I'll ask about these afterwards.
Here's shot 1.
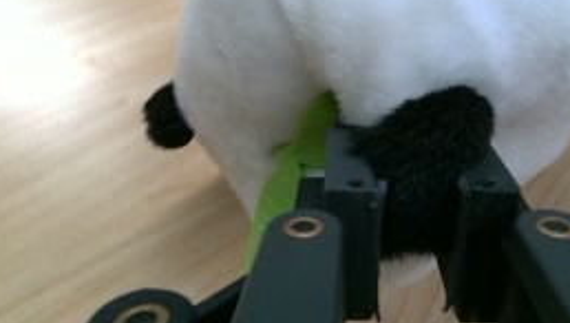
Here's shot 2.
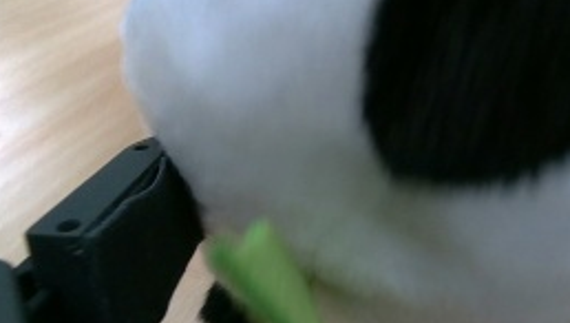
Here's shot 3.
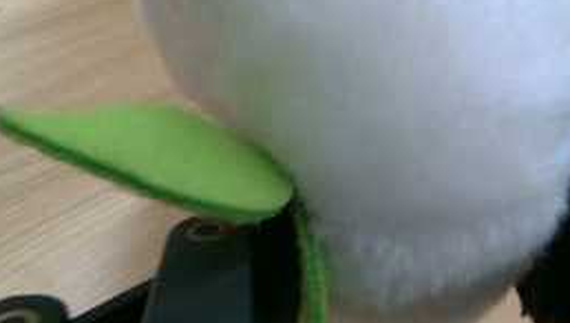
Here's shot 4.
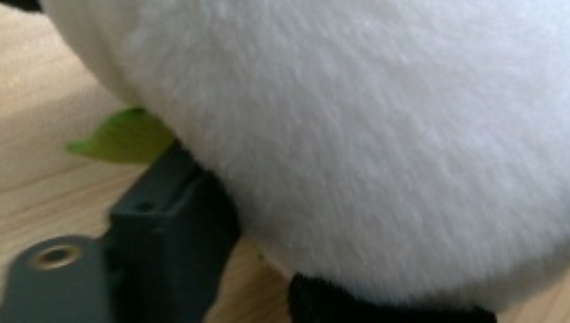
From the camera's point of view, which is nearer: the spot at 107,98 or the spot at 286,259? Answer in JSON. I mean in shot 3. {"answer": "spot at 286,259"}
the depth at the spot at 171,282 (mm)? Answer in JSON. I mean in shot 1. {"answer_mm": 183}
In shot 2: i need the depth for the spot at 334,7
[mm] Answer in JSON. {"answer_mm": 68}
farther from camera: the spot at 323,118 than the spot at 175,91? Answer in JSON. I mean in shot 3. {"answer": false}
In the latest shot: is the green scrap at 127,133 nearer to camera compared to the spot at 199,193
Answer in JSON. {"answer": false}
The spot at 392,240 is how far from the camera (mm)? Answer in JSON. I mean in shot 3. {"answer_mm": 69}
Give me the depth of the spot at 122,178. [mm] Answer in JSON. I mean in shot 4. {"answer_mm": 140}
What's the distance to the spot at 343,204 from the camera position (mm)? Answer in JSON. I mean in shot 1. {"answer_mm": 80}
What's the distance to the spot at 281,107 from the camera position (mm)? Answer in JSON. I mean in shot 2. {"answer_mm": 78}
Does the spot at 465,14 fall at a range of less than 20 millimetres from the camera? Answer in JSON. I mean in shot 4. {"answer": false}
